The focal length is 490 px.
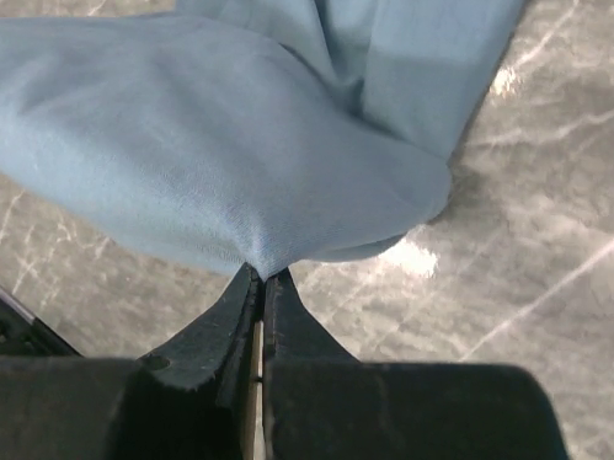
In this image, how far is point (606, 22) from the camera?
245 mm

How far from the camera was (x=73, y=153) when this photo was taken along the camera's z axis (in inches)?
6.83

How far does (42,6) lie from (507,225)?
47.4 centimetres

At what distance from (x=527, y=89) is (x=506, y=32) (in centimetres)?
3.3

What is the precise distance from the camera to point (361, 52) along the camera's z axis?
293 millimetres

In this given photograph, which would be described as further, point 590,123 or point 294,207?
point 590,123

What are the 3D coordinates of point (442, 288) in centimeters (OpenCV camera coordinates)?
(8.4, 3.6, 30.7)

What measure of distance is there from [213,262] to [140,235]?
3.0 centimetres

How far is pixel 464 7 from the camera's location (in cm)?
26.3

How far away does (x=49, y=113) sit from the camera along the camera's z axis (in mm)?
187

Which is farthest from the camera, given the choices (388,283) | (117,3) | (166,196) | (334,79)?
(117,3)

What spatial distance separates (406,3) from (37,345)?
1.696ft

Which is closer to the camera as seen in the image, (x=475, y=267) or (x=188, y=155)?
(x=188, y=155)

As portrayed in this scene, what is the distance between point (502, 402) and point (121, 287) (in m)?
0.47

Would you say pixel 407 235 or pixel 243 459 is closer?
pixel 243 459

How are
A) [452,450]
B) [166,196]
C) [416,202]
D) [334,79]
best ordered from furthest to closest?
[334,79], [416,202], [166,196], [452,450]

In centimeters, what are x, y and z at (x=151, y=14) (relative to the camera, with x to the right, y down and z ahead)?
(-12.6, -17.6, 37.9)

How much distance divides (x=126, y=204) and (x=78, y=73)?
0.311ft

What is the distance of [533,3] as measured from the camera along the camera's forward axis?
25.9 cm

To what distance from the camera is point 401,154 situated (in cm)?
27.3

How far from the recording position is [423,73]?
275mm

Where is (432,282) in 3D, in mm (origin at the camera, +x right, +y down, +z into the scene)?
(79, 33, 310)

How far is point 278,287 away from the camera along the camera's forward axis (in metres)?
0.12
